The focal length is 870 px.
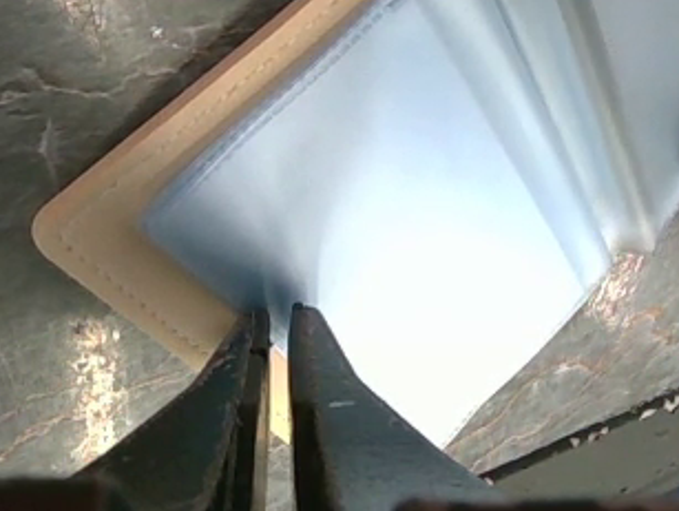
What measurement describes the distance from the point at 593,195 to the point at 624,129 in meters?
0.015

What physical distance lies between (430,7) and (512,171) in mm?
40

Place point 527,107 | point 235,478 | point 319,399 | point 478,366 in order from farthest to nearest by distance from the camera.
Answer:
point 478,366 > point 527,107 > point 319,399 > point 235,478

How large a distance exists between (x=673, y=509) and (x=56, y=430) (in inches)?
4.91

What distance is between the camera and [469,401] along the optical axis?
0.196m

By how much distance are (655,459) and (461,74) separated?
0.658 ft

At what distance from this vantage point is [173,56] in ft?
0.378

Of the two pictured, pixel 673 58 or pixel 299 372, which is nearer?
pixel 299 372

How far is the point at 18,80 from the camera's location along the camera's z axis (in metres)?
0.105

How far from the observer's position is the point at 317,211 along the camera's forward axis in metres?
0.139

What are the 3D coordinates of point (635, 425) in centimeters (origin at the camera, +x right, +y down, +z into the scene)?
(8.9, 5.1, 26.9)

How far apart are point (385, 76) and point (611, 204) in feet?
0.228

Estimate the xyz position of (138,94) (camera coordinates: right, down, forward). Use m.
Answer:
(-0.027, -0.022, 0.115)

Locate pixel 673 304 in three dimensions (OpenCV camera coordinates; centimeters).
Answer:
(8.9, 1.3, 23.9)

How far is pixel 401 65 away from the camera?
131 mm

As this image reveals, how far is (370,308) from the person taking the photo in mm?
158

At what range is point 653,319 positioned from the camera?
23.7 cm

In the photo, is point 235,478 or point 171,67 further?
point 171,67

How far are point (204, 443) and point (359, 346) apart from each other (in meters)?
0.076

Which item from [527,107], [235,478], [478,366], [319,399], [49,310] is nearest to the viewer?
[235,478]

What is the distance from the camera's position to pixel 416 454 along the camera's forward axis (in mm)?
87

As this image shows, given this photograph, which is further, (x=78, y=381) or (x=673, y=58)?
(x=673, y=58)

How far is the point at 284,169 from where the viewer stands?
0.131 m
